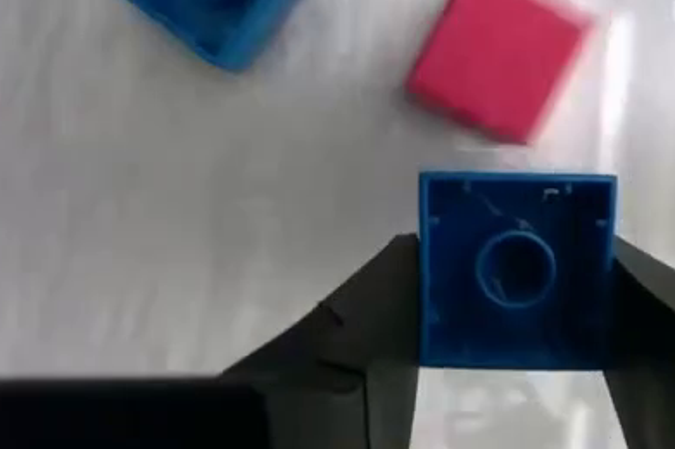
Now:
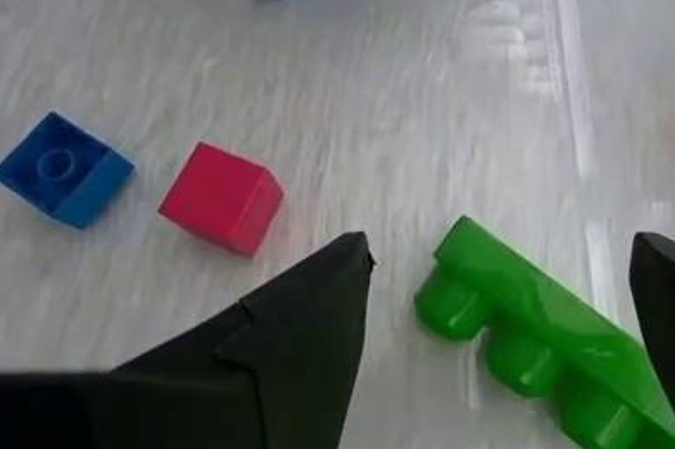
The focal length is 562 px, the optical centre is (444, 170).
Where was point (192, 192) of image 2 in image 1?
[464, 54]
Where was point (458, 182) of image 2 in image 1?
out of view
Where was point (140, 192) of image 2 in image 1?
[322, 11]
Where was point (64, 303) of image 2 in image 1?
[219, 182]
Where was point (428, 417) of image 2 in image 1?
out of view
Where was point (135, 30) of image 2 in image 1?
out of view
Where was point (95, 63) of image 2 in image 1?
out of view
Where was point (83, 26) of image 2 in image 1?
out of view
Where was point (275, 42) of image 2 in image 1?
out of view
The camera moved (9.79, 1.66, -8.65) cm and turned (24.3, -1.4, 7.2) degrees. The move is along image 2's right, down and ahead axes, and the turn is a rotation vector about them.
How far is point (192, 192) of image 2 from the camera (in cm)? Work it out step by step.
Match in image 1: (464, 54)
Lens distortion: small
Without the rotation = (464, 54) rotated by (-24.3, 1.4, -7.2) degrees = (478, 293)
Shift in x = 478 - 192 = 286 px
Pixels from centre = 478 - 444 = 34 px
Depth = (focal length × move right - pixels from centre × move ahead) / shift = (562 × 9.79 - 34 × (-8.65)) / 286 = (5501.98 - (-294.1)) / 286 = 5796.08 / 286 = 20.3 cm
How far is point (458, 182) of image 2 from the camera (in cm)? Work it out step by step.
Match in image 1: out of view, so can't triangulate
Depth by eye ≈ 24.0 cm
